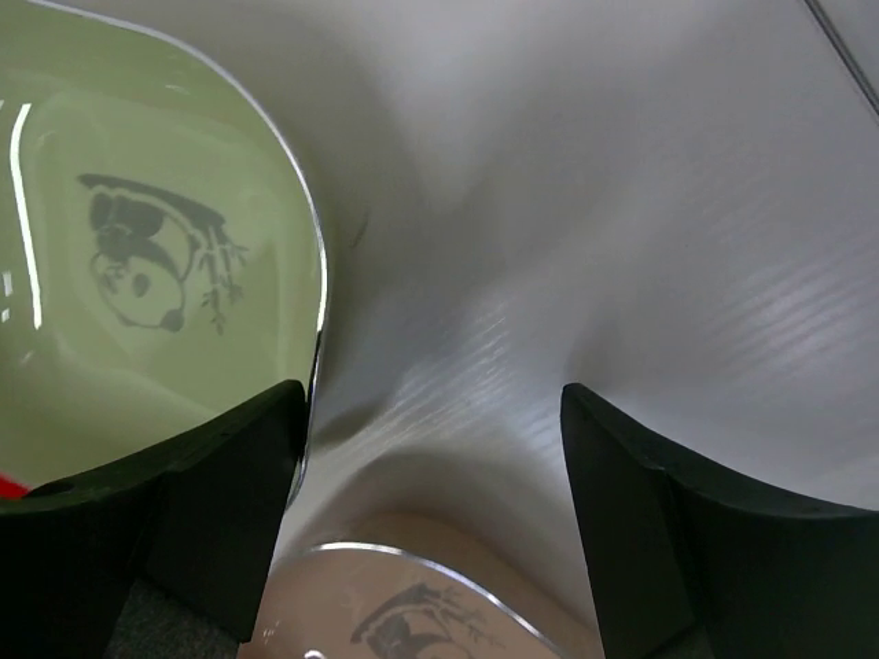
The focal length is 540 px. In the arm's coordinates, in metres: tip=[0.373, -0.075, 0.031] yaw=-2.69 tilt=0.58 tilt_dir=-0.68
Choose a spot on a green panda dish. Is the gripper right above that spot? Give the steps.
Green panda dish: at (124, 260)
Where the gripper would land: (445, 373)
Error right in the image ~ -0.109 m
Error up in the image ~ 0.029 m
Image right, in the arm's axes = (cos(yaw), sin(yaw)) = (cos(-2.69), sin(-2.69)) = (-0.900, -0.436)
Image up, in the arm's axes = (-sin(yaw), cos(yaw)) = (0.436, -0.900)
Move = error right * image right + error up * image up = -0.109 * (-0.900, -0.436) + 0.029 * (0.436, -0.900) = (0.111, 0.021) m
Goal = tip + move = (0.373, -0.075) + (0.111, 0.021) = (0.484, -0.054) m
Distance to move = sqrt(0.111**2 + 0.021**2) = 0.113 m
Lined up (within 0.02 m)? 0.113 >= 0.02, so no
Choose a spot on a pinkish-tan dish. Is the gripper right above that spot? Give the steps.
Pinkish-tan dish: at (414, 611)
Where the gripper would land: (445, 373)
Error right in the image ~ -0.014 m
Error up in the image ~ -0.101 m
Image right, in the arm's axes = (cos(yaw), sin(yaw)) = (cos(-2.69), sin(-2.69)) = (-0.900, -0.436)
Image up, in the arm's axes = (-sin(yaw), cos(yaw)) = (0.436, -0.900)
Move = error right * image right + error up * image up = -0.014 * (-0.900, -0.436) + (-0.101) * (0.436, -0.900) = (-0.031, 0.097) m
Goal = tip + move = (0.373, -0.075) + (-0.031, 0.097) = (0.342, 0.022) m
Distance to move = sqrt((-0.031)**2 + 0.097**2) = 0.102 m
Lined up (within 0.02 m)? 0.102 >= 0.02, so no
